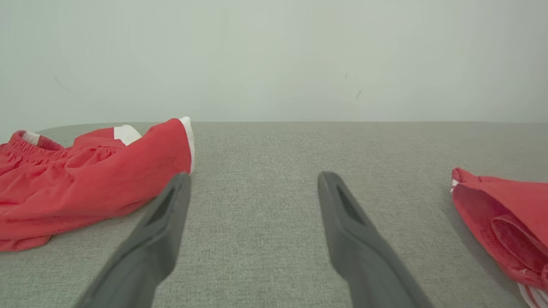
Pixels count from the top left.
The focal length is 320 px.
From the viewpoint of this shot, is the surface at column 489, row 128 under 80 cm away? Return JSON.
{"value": true}

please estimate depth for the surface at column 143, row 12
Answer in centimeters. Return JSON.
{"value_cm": 55.7}

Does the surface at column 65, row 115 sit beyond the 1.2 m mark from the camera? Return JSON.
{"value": false}

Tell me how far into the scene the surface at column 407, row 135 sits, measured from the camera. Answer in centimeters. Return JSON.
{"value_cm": 45.1}

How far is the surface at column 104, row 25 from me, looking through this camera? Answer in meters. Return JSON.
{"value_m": 0.558}

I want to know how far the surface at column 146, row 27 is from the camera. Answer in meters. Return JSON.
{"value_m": 0.568}

